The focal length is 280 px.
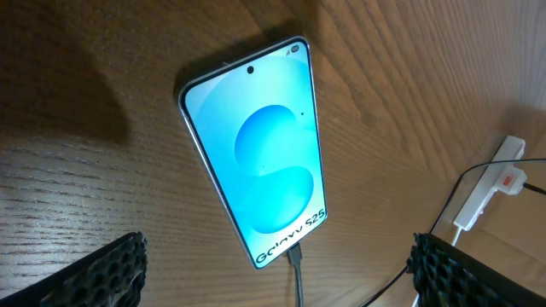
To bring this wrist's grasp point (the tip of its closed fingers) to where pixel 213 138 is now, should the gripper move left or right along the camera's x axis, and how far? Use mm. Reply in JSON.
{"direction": "left", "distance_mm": 28}

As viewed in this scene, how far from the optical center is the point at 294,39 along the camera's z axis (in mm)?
132

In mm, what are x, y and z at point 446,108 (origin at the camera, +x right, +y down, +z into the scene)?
(187, -49, 300)

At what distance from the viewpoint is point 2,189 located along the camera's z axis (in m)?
0.095

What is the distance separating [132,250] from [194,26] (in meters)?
0.086

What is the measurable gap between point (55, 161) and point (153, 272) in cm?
8.0

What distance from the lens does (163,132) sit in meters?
0.121

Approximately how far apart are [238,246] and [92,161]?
0.349ft

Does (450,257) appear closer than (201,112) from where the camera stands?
Yes

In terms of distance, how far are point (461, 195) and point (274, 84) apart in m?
0.523

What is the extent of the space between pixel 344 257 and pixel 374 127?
0.506ft

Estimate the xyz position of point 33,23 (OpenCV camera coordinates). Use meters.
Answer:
(-0.073, -0.040, 0.083)

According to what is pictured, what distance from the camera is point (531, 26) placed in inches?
14.03

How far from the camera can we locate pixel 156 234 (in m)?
0.141

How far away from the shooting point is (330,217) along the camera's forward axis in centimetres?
24.3

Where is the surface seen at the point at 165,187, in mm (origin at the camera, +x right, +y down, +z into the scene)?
(-53, 16, 133)

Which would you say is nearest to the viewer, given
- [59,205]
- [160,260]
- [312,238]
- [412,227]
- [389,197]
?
[59,205]

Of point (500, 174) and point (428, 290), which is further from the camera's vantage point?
point (500, 174)

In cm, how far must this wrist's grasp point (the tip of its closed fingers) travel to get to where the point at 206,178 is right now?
6.5

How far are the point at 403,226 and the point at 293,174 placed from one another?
0.277m

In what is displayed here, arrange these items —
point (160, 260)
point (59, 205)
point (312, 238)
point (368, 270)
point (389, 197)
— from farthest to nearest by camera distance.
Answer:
point (368, 270) > point (389, 197) > point (312, 238) > point (160, 260) > point (59, 205)

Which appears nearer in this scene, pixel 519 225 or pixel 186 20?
pixel 186 20

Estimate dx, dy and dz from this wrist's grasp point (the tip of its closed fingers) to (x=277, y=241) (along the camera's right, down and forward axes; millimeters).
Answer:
(3, 28, 99)

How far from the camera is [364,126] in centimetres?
21.7

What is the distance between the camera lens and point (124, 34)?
0.098 m

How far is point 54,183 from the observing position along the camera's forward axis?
104 millimetres

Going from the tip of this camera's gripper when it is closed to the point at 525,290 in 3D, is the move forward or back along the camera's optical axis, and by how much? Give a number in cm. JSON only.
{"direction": "back", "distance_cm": 3.3}
